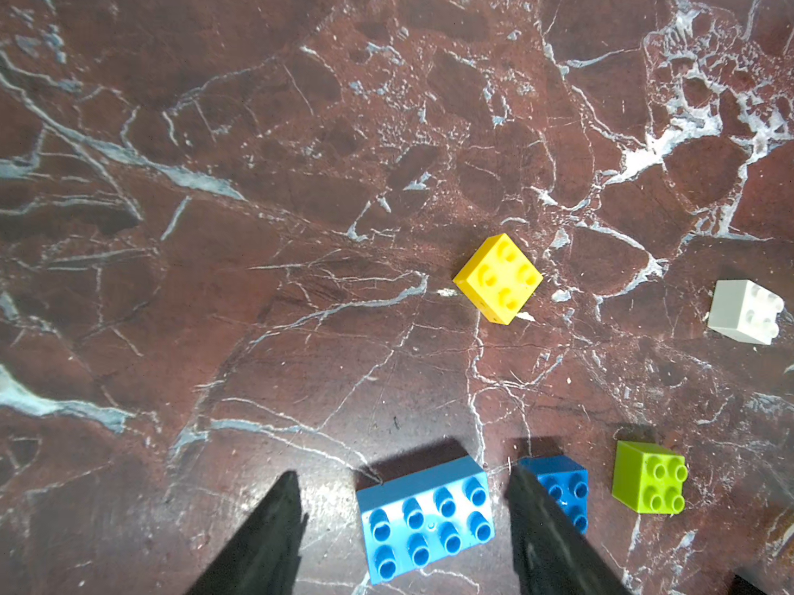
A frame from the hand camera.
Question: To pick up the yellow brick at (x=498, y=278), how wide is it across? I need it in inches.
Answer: It measures about 1.3 inches.

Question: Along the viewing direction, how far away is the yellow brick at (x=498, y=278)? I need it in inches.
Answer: Around 7.2 inches.

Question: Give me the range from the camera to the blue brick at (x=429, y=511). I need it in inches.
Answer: About 6.8 inches from the camera.

